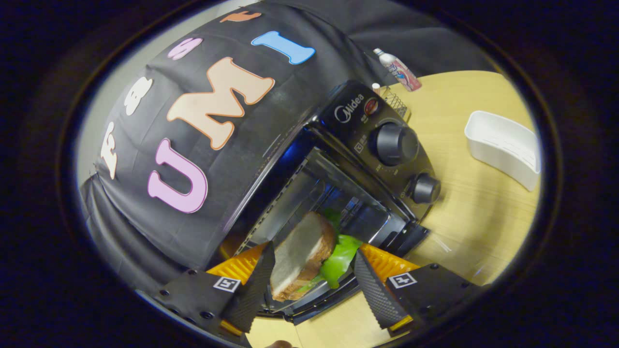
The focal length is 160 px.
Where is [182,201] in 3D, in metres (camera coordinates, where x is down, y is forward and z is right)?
(0.096, 0.453, -0.505)

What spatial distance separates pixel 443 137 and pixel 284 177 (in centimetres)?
28.6

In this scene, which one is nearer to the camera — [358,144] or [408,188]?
[358,144]

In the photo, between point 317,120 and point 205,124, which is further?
point 205,124

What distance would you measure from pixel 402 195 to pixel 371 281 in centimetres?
8.5

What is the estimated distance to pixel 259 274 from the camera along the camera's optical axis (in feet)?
0.266

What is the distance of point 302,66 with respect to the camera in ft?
1.536

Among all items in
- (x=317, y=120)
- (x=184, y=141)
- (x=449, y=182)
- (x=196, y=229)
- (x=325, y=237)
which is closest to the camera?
(x=317, y=120)

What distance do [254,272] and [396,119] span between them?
0.158 meters

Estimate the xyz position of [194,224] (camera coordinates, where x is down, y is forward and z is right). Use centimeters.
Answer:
(20.5, 48.8, -48.6)

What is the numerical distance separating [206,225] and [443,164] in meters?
0.747

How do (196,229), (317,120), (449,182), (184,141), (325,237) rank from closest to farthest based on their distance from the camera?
(317,120) < (325,237) < (449,182) < (184,141) < (196,229)

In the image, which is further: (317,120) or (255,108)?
(255,108)

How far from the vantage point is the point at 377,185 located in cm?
11.2

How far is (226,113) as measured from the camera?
1.418 feet

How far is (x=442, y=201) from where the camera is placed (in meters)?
0.153

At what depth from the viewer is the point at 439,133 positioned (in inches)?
8.33

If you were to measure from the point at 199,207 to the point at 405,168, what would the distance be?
638 mm

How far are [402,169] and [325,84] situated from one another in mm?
588

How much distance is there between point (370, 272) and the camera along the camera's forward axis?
0.252 feet

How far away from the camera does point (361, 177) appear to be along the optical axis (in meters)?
0.109

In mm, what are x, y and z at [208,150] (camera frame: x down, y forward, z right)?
(-116, 445, -356)

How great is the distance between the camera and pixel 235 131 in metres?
0.463
